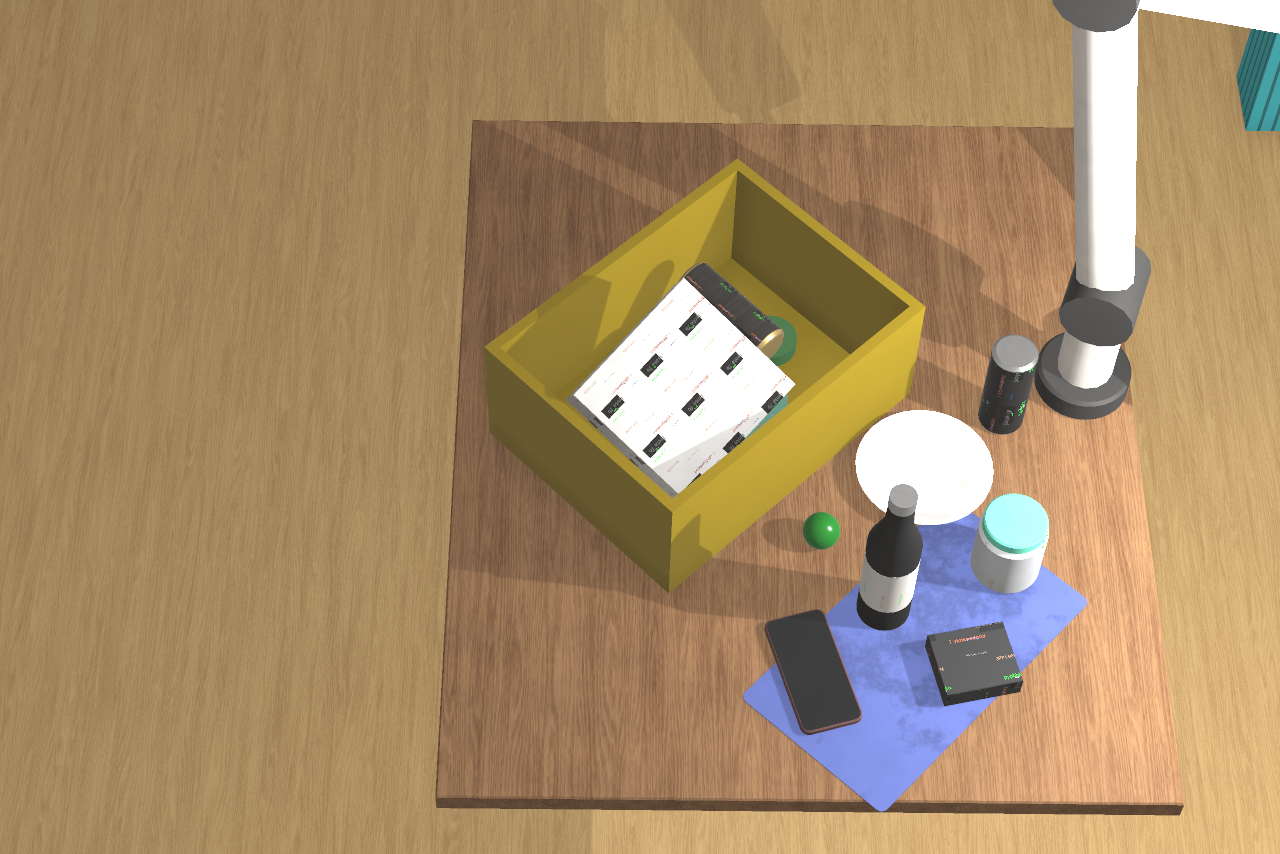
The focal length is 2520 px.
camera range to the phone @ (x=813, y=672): 276 centimeters
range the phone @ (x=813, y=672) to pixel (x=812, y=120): 189 centimeters
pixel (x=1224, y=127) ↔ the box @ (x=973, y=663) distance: 201 centimeters
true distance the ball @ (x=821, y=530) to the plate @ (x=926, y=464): 17 centimeters
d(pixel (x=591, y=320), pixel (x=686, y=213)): 17 centimeters
